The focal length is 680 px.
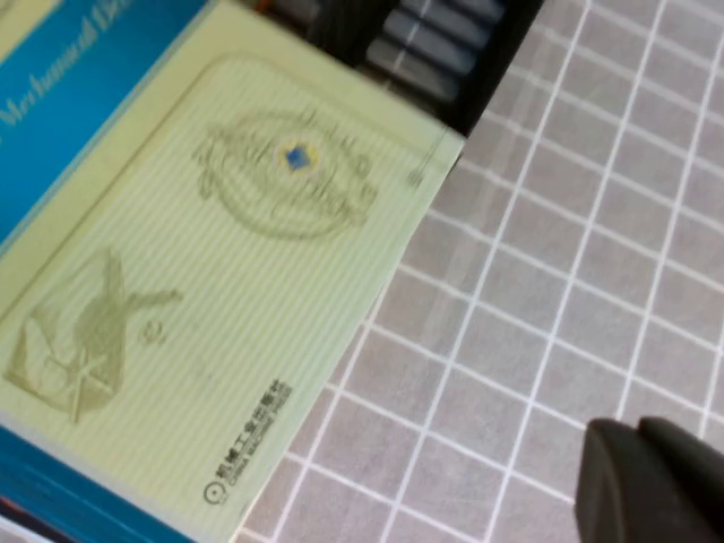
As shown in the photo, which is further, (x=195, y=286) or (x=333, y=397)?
(x=333, y=397)

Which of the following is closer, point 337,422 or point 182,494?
point 182,494

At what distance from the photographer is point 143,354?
21.4 cm

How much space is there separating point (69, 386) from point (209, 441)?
4.5cm

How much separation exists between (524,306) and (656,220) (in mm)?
105

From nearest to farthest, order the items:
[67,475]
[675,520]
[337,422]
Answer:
[675,520] < [67,475] < [337,422]

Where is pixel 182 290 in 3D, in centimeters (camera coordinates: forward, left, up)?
(22.3, 5.8, -0.1)

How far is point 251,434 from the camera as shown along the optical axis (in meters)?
0.21

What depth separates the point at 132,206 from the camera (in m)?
0.23

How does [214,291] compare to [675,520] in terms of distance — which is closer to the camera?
[675,520]

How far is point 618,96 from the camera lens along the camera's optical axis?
1.412 ft

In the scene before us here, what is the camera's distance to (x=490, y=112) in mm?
407

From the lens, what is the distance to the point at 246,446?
211 mm

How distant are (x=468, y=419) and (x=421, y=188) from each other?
5.67 inches

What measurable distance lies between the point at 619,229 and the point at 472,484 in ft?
0.57

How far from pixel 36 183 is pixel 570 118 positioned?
310 mm

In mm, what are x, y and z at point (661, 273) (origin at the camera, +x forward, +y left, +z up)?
(397, -173, 8)

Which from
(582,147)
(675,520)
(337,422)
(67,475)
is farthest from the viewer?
(582,147)

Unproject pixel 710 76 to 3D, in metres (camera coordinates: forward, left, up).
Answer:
(0.451, -0.229, 0.138)

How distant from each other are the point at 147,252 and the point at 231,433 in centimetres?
6.5

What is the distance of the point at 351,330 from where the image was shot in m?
0.23

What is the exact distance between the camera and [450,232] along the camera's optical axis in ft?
1.24

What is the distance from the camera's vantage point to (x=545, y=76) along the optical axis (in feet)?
1.39
